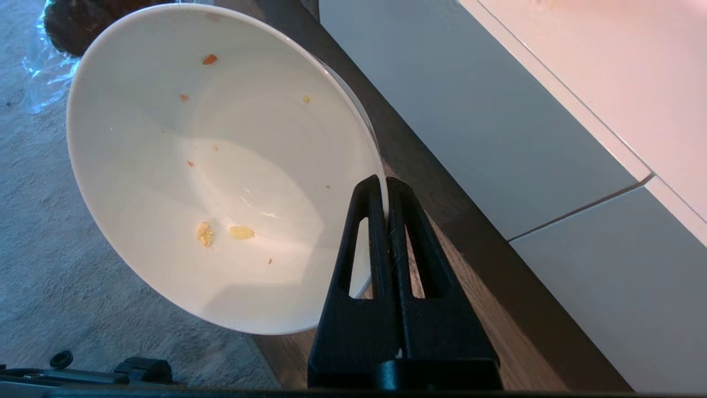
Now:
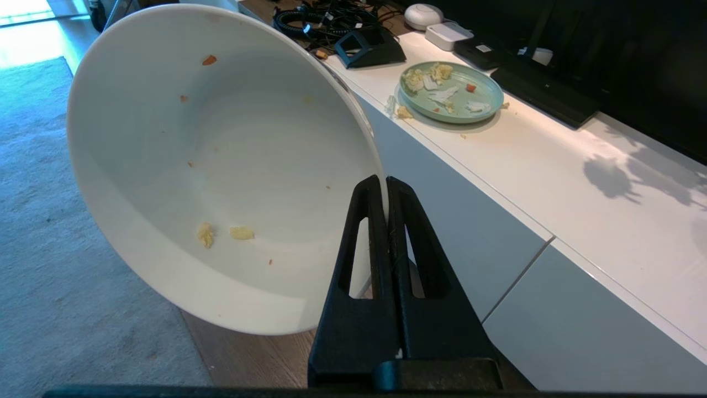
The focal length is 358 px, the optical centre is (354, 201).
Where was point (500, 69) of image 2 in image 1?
out of view
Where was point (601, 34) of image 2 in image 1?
out of view
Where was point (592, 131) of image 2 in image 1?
out of view
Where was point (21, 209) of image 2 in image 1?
out of view
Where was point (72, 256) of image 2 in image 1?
[48, 148]
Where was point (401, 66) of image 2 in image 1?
out of view
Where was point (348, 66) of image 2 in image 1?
out of view
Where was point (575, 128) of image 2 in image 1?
out of view
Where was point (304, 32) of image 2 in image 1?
out of view
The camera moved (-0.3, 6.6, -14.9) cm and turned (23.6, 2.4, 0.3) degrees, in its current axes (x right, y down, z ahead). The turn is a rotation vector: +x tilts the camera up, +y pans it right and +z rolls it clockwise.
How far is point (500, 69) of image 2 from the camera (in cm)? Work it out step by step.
Same point in image 1: out of view, so can't triangulate
Depth by eye ~ 75.7 cm
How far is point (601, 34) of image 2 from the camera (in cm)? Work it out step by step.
Same point in image 1: out of view, so can't triangulate
Depth by eye ~ 66.1 cm
